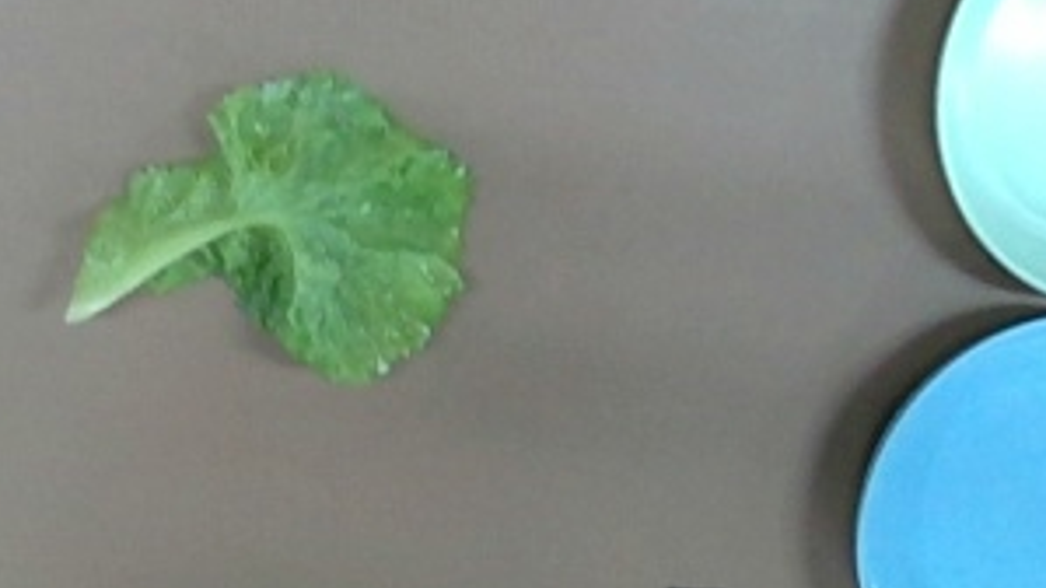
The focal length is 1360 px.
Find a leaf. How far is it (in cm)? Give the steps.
Location: (323, 211)
Endpoints: (132, 182), (460, 256)
Size in pixels = sqrt((460 - 132)**2 + (256 - 182)**2) = 336 px
Actual size ~ 14.2 cm
Distance from the camera = focal length * actual size / size in pixels = 1360 * 14.2 / 336 = 57.5 cm
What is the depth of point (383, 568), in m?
0.61
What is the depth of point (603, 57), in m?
0.59
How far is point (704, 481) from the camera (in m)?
0.62
